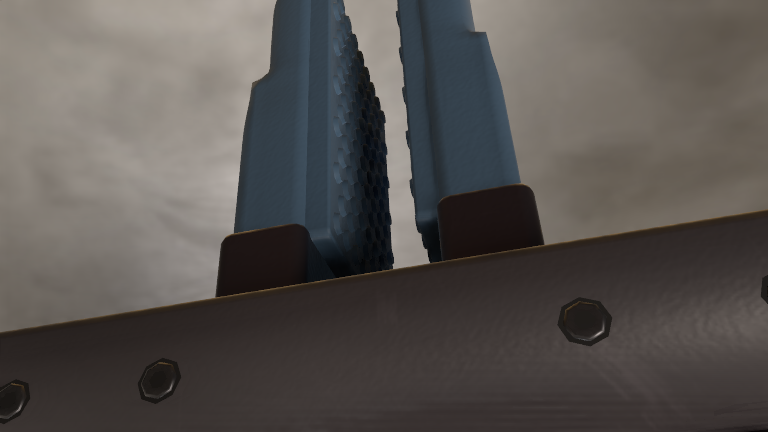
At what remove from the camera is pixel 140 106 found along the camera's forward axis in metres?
0.224

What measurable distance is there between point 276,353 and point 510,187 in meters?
0.033

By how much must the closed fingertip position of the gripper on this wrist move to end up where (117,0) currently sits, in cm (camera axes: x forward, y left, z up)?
(6.2, 7.6, 2.9)

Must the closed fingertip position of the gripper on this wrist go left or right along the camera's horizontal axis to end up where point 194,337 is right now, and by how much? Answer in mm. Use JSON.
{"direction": "left", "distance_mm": 21}

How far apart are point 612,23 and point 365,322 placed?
167 millimetres

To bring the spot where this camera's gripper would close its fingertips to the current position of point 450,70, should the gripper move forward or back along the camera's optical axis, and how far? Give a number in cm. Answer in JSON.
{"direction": "back", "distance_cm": 3.5}

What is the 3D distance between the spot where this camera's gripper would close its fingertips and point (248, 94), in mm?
105

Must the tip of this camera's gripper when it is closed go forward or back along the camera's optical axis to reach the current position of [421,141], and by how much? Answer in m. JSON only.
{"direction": "back", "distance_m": 0.039}

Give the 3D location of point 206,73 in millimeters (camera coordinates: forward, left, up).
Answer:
(213, 56, 45)

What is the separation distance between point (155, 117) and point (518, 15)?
0.124m

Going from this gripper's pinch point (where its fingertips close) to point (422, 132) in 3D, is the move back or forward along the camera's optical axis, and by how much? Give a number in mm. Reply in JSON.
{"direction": "back", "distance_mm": 38}

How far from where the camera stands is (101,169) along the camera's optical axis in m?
0.251

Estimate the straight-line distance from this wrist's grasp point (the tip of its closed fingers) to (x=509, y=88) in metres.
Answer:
0.106

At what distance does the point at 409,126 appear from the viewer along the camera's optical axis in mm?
90

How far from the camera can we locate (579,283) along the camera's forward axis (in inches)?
2.54

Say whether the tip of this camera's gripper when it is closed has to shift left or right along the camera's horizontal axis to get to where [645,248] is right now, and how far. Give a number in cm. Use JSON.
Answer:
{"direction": "right", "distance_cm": 2.4}

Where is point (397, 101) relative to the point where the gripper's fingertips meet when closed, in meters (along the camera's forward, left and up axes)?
(0.100, -0.004, 0.007)

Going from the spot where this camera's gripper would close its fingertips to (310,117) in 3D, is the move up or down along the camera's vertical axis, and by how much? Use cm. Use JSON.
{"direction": "down", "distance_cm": 1.8}

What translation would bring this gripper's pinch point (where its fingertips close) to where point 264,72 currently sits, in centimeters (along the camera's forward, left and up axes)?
(8.6, 3.9, 1.4)

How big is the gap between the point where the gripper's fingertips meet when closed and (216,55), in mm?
97
